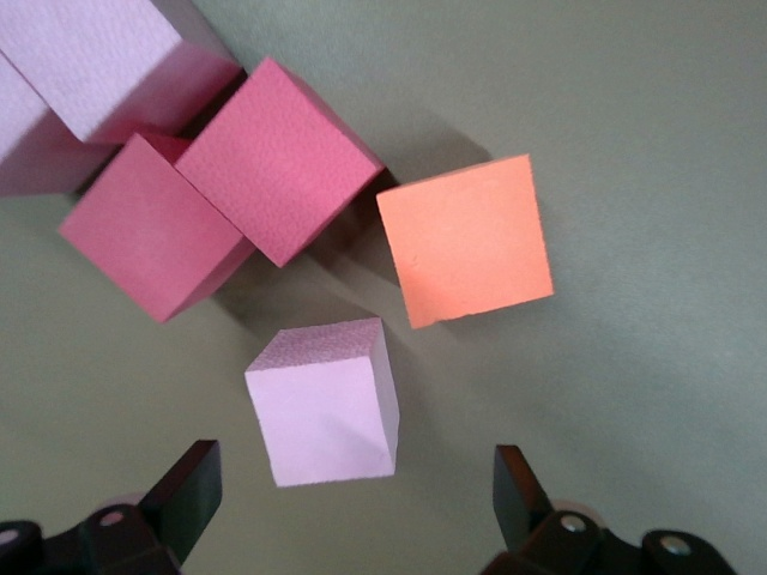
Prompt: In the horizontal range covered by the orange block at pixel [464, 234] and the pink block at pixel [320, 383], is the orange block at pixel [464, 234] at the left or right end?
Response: Right

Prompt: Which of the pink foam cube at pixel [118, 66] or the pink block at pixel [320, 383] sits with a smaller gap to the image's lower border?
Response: The pink block

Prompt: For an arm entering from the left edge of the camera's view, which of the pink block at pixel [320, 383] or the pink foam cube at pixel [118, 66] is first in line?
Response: The pink foam cube

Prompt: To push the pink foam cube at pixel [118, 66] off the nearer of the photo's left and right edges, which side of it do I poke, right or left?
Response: Right

